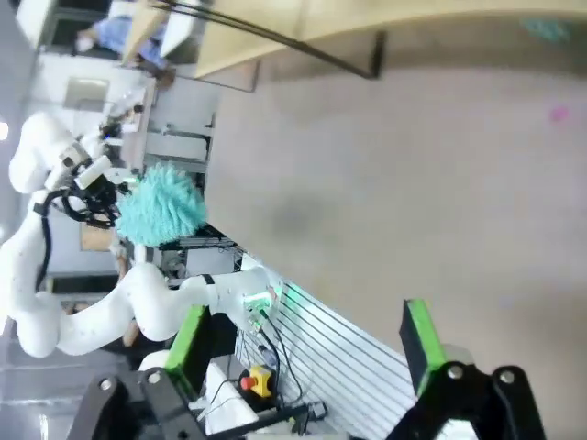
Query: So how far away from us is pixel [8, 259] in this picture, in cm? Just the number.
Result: 52.0
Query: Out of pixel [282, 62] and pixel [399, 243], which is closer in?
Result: pixel [399, 243]
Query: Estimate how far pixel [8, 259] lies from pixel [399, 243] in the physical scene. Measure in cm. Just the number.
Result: 76.9
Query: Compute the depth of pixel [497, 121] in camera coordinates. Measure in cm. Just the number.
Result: 33.3
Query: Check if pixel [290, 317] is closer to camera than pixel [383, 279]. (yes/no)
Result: no
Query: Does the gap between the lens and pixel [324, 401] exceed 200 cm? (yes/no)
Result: no
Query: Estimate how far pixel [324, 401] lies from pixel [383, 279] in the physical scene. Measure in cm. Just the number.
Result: 48.7
